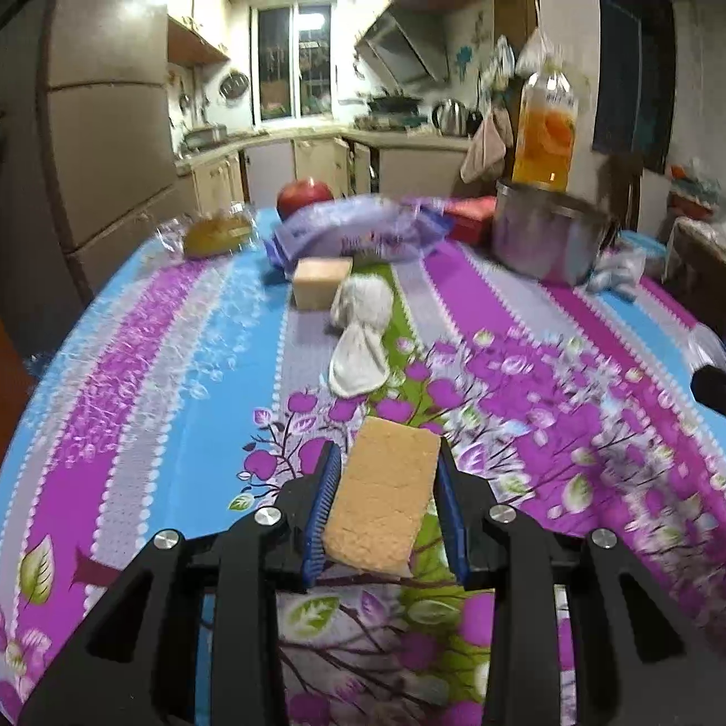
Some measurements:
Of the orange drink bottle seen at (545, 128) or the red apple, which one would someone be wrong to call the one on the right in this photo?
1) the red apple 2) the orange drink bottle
1

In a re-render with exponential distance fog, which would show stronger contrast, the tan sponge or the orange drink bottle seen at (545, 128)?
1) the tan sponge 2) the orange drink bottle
1

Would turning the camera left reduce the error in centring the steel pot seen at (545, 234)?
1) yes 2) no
2

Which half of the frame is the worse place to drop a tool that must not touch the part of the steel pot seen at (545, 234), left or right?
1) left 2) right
2

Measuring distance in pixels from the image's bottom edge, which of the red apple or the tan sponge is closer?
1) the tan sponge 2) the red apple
1

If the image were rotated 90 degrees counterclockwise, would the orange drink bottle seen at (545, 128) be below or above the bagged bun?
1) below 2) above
2

